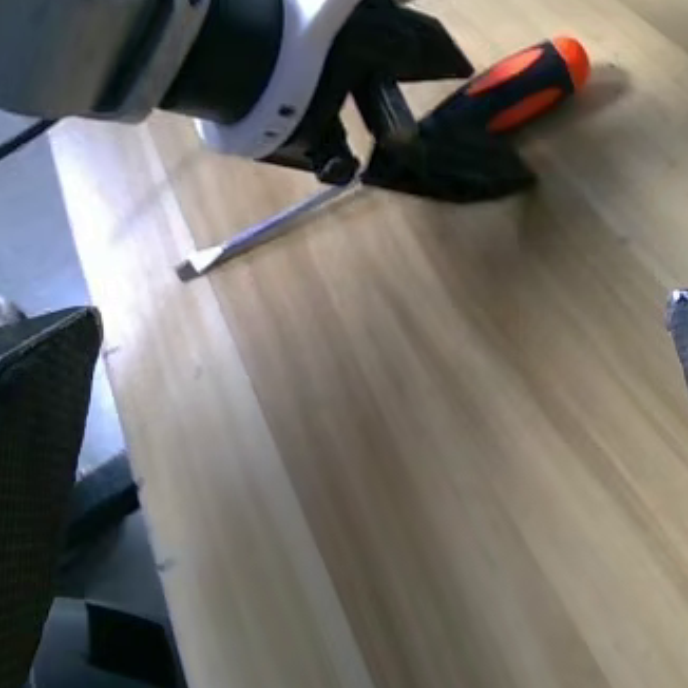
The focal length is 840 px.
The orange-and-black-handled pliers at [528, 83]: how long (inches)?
Looks like 2.2 in.

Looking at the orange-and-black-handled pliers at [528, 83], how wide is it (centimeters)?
Just about 2.6 cm.

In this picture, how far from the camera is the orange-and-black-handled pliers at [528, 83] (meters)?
Depth: 0.309 m.

